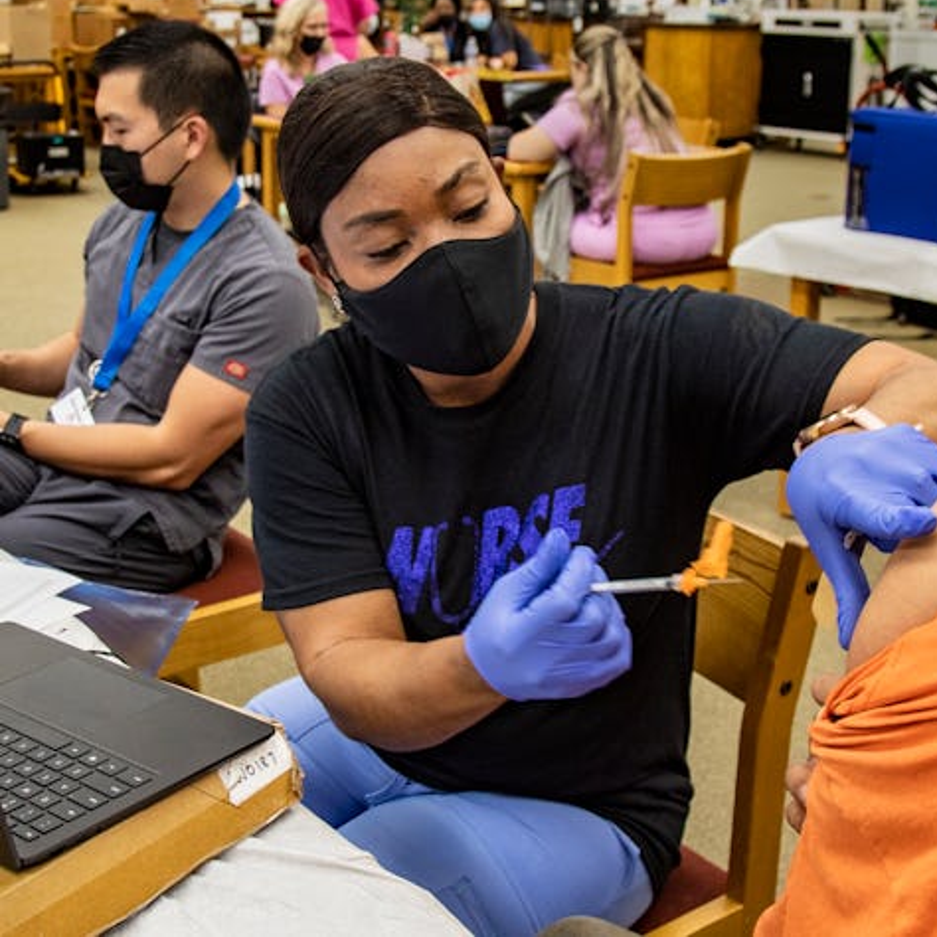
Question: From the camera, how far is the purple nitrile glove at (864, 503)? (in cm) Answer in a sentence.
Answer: From the lens, the purple nitrile glove at (864, 503) is about 142 centimeters away.

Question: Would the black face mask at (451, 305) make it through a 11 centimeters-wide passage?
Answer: no

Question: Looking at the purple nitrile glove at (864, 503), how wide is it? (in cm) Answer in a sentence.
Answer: A gripper closing on the purple nitrile glove at (864, 503) needs an opening of about 11 centimeters.

